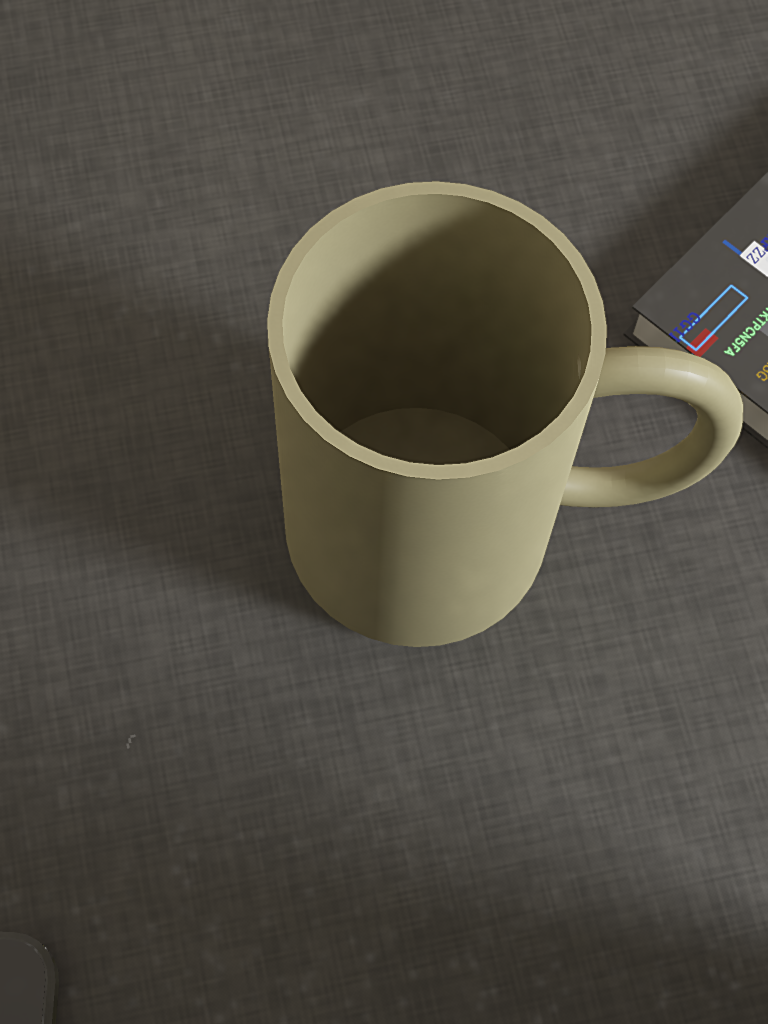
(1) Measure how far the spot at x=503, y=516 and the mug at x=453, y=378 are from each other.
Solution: 8.0 cm
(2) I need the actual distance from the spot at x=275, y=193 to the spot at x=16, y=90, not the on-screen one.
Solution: 8.3 cm
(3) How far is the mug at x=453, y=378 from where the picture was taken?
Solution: 40.4 cm
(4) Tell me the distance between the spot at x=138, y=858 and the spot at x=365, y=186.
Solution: 19.6 cm
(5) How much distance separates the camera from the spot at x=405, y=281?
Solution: 36.3 cm
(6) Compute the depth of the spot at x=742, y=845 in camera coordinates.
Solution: 38.4 cm
